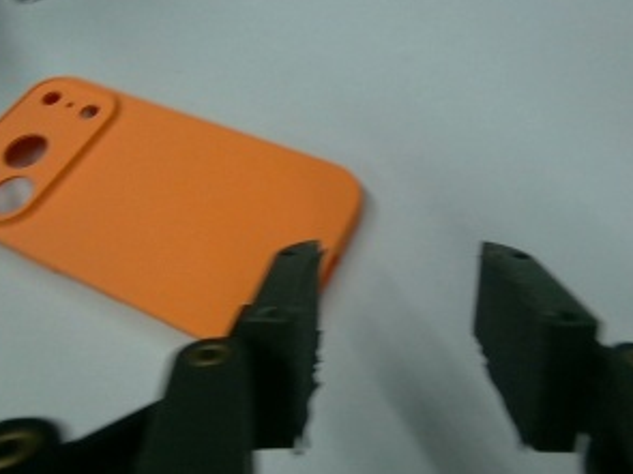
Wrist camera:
[request] How far back from the lens is the spot at pixel 402,410?
A) 65 millimetres
B) 138 millimetres
[reply] B
[request] How far back from the lens is the spot at pixel 406,397?
A) 310 millimetres
B) 94 millimetres
C) 140 millimetres
D) 208 millimetres
[reply] C
[request] How far back from the lens is the spot at pixel 365,161?
A) 107 millimetres
B) 184 millimetres
[reply] B
[request] How far back from the lens is the spot at pixel 621,48?
A) 100 millimetres
B) 377 millimetres
C) 194 millimetres
D) 732 millimetres
[reply] C
